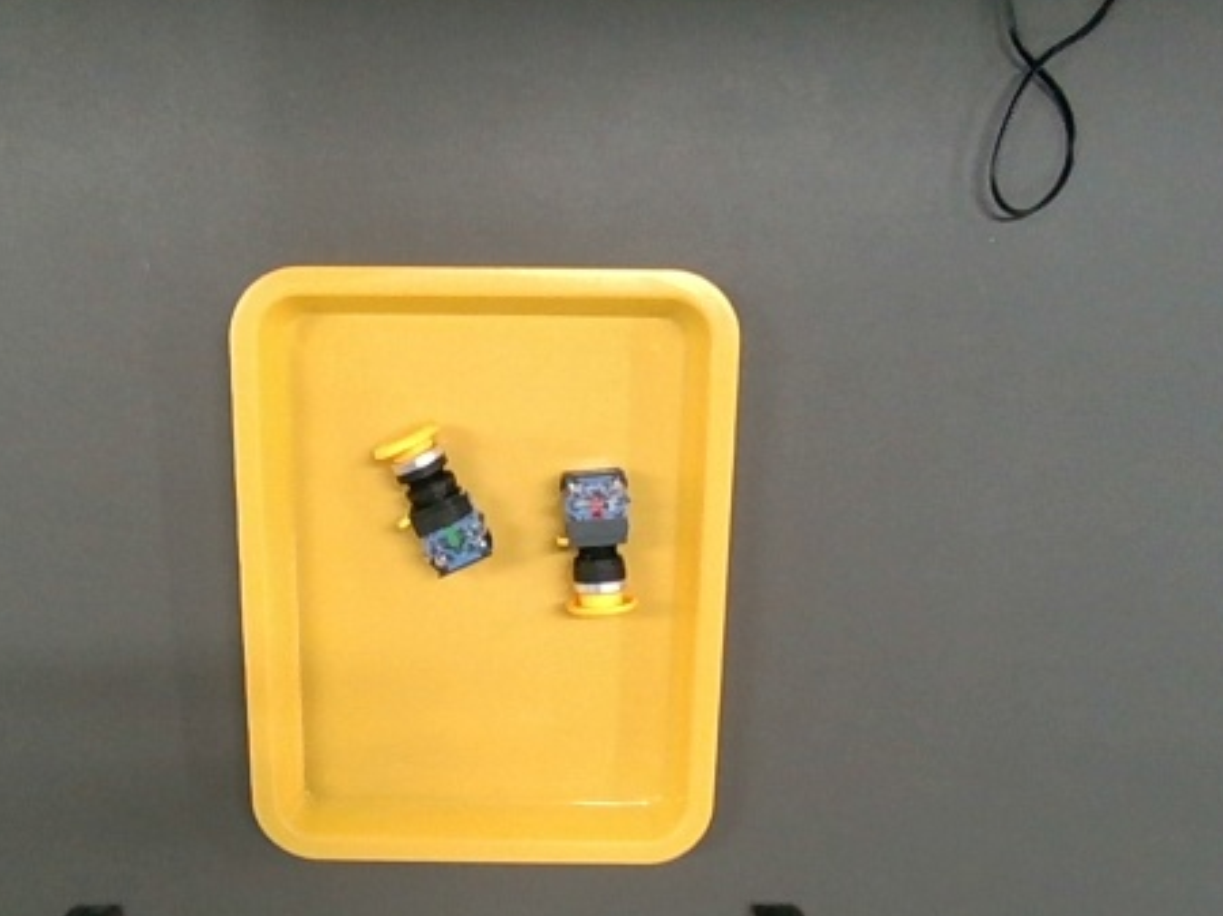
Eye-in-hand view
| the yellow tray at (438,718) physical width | 26.4 centimeters |
